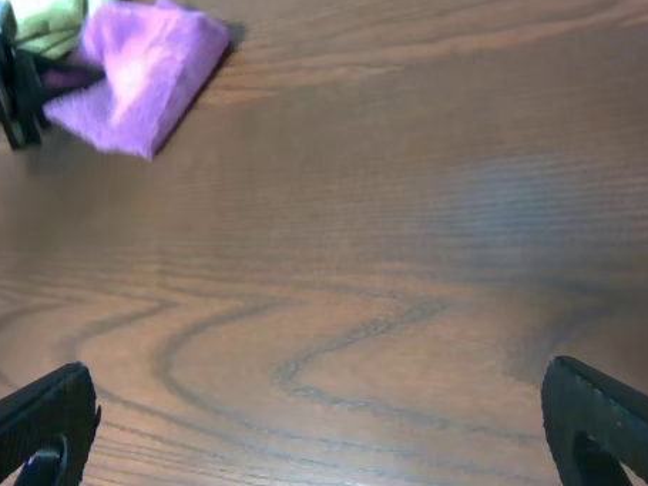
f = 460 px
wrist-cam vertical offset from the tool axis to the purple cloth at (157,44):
Up by 4.9 centimeters
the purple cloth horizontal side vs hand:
Left
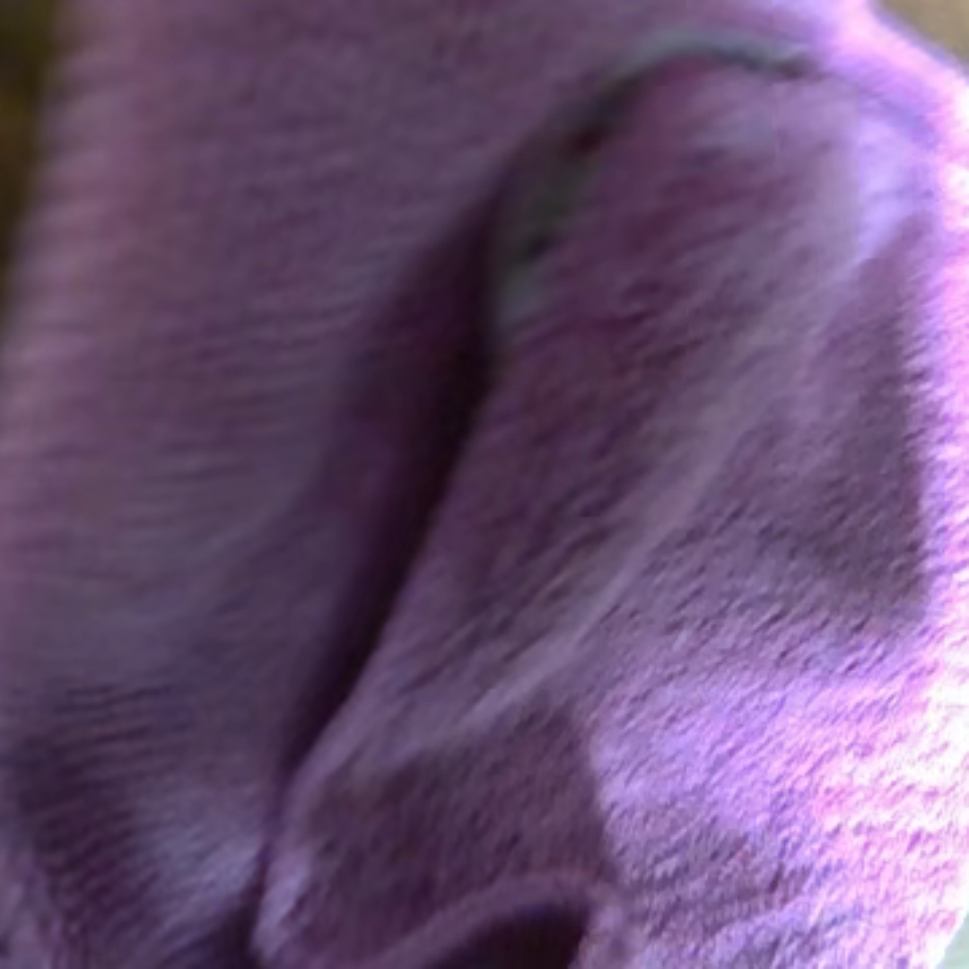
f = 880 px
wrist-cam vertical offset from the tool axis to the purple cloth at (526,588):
Up by 2.4 centimeters
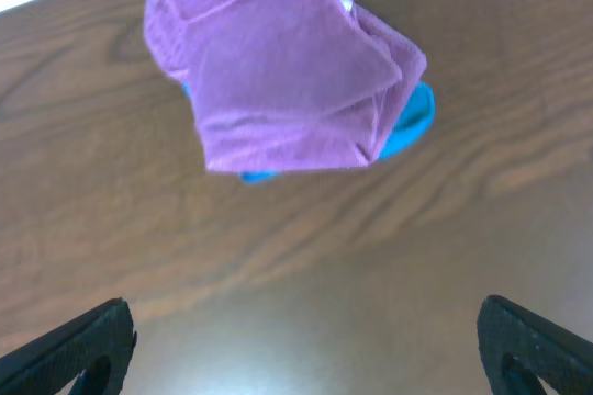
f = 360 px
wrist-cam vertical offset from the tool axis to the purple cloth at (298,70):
Up by 4.5 centimeters
